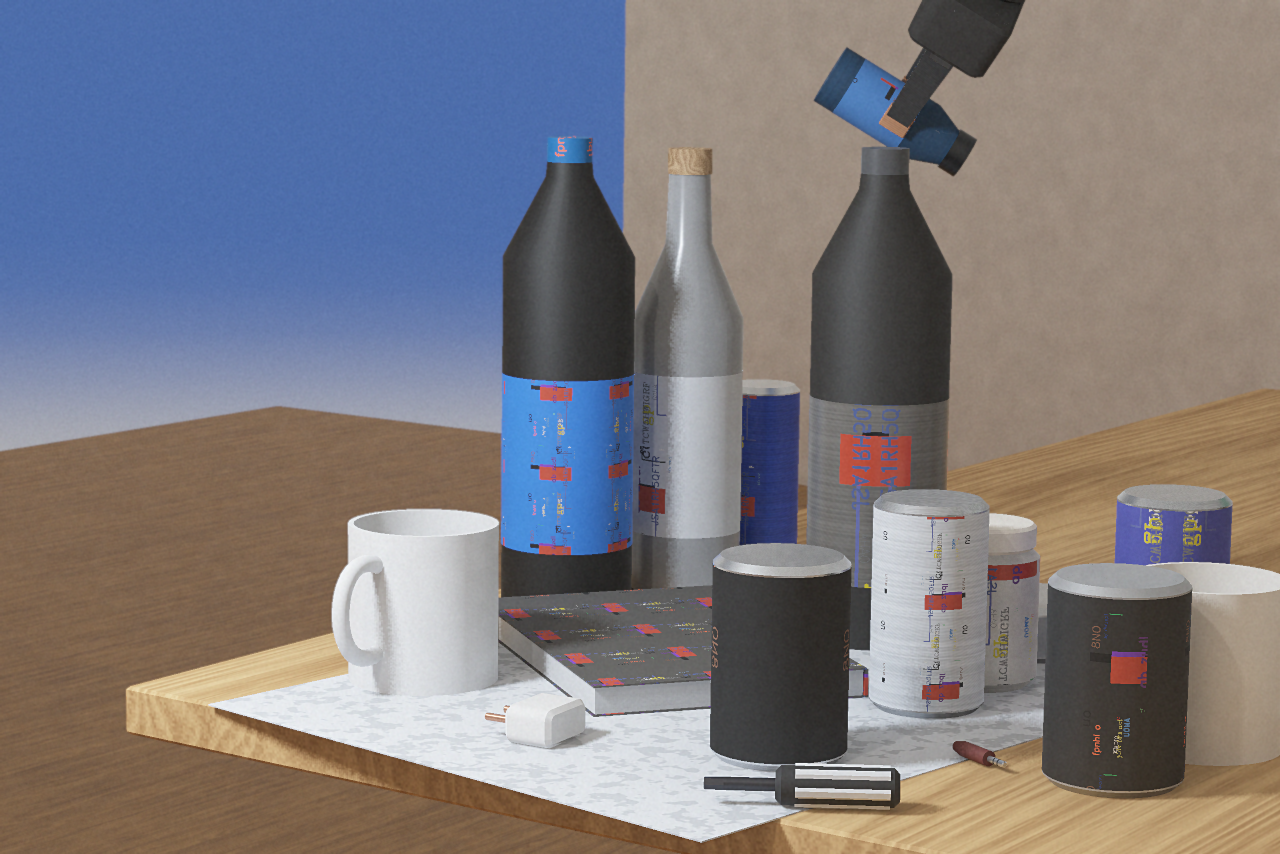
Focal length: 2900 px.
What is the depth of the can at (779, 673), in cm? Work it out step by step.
Actual size ≈ 12.1 cm
Endpoints: (778, 767), (782, 543)
Size in the image = √((782 − 778)² + (767 − 543)²) = 224 px
Depth = focal length × actual size / size in the image = 2900 × 12.1 / 224 = 156.7 cm
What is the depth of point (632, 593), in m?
1.888
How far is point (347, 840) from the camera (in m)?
3.982
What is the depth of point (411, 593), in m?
1.674
